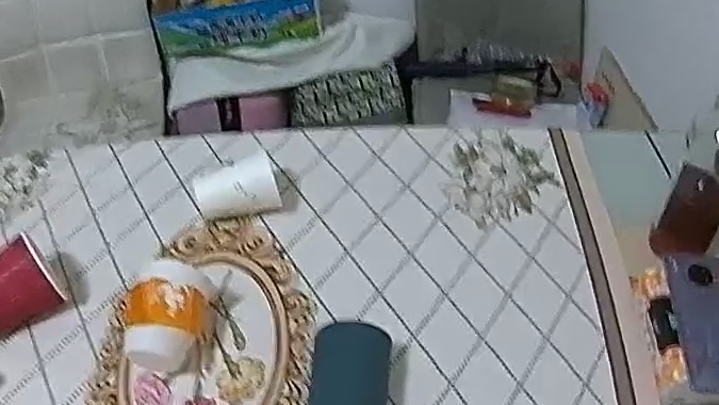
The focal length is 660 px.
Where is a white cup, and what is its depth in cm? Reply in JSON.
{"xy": [249, 188], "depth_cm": 71.5}
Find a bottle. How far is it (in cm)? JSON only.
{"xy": [717, 163], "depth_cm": 54.9}
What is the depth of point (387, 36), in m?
1.35
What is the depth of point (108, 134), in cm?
138.5
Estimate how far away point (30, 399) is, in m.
0.63
